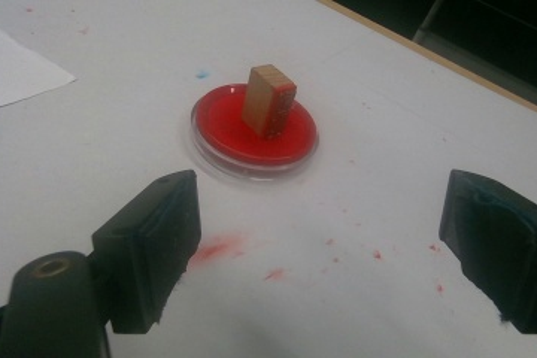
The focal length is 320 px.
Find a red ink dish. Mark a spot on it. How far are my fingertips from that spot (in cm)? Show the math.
Where the fingertips would meet: pixel (320, 203), depth ≈ 11.2 cm
Red ink dish: pixel (252, 157), depth ≈ 17.9 cm
Ahead = object depth - fingertip depth = 17.9 - 11.2 = 6.7 cm
Right of the fingertips ≈ -3.2 cm
Down from the fingertips ≈ -2.1 cm
Straight-line distance = √(ahead² + right² + down²) = √(6.7² + (-3.2)² + (-2.1)²) = 7.7 cm
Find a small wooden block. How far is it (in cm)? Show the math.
Position in the image: (270, 96)
Edges: (258, 133), (277, 69)
Size in the image = √((277 - 258)² + (133 - 69)²) = 67 px
True size ≈ 3.8 cm
Depth = focal length × true size / size in the image = 320 × 3.8 / 67 = 18.1 cm
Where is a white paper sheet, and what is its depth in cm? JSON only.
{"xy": [20, 75], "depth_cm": 19.5}
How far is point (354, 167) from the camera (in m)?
0.221
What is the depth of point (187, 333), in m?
0.125
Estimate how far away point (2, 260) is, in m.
0.125
